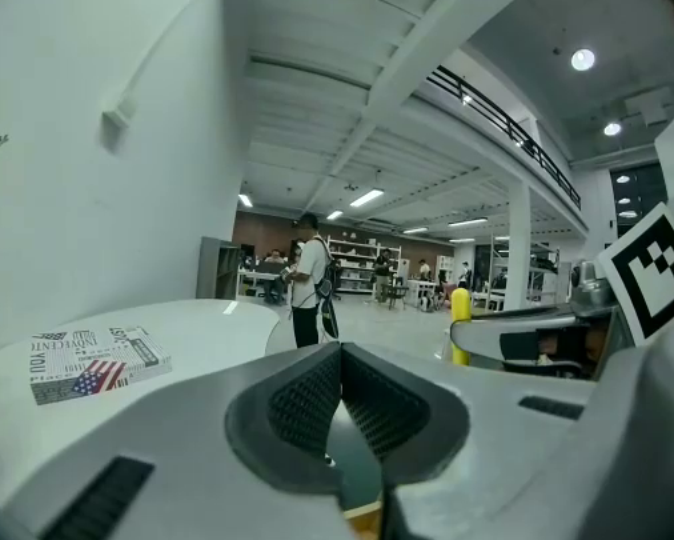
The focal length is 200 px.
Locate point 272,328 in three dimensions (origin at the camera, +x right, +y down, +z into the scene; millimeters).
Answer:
(-212, 197, 646)

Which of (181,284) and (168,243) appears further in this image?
(181,284)

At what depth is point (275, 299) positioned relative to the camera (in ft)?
14.656

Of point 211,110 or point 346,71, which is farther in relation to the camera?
point 346,71

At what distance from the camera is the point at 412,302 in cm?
476.0

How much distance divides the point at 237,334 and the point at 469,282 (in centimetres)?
508.2

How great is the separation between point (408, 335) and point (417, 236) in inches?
102.24

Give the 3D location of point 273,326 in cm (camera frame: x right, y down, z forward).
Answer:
(-21.7, 19.6, 67.4)

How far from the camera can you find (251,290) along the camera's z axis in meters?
4.351

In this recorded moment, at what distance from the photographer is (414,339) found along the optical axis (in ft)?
10.475

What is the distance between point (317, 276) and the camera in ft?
6.084

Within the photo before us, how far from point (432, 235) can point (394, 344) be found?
3.135 meters

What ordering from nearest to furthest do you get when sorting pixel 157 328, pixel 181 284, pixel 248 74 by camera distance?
1. pixel 157 328
2. pixel 181 284
3. pixel 248 74

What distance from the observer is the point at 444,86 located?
1421 mm

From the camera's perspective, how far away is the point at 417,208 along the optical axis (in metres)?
4.422

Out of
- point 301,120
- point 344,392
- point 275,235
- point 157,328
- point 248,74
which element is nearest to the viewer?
point 344,392

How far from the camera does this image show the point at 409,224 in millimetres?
4781

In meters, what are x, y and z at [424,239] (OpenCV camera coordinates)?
(2.188, -0.740, 4.766)

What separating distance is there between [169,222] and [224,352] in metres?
0.738

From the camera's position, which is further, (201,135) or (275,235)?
(275,235)

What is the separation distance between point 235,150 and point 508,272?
144.09 inches

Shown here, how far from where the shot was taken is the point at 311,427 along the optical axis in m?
0.081

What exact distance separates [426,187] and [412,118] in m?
2.327
